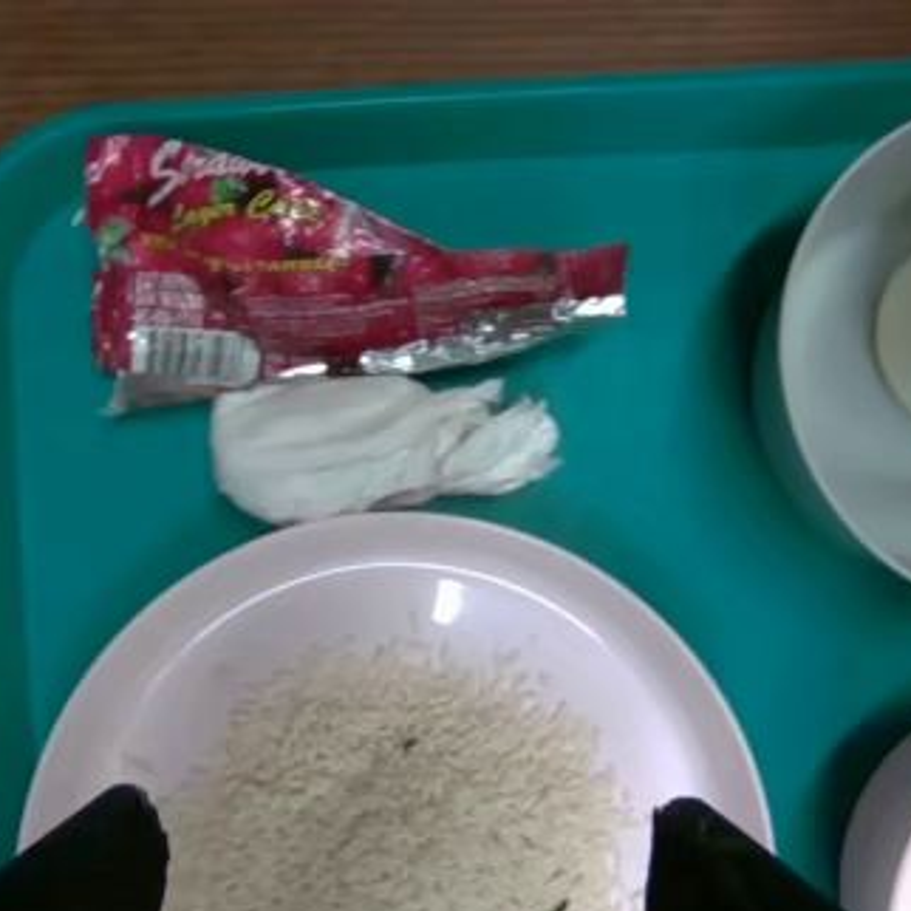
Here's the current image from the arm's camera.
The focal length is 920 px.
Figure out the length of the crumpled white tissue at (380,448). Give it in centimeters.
8.3 centimeters.
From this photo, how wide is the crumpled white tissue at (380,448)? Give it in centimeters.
3.2 centimeters.
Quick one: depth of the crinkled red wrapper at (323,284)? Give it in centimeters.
21.8 centimeters.
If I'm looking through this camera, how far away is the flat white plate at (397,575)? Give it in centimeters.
23.2 centimeters.
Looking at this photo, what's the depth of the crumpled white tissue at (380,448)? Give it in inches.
8.7 inches.
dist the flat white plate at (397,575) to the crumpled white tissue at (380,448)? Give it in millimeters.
33 millimeters.
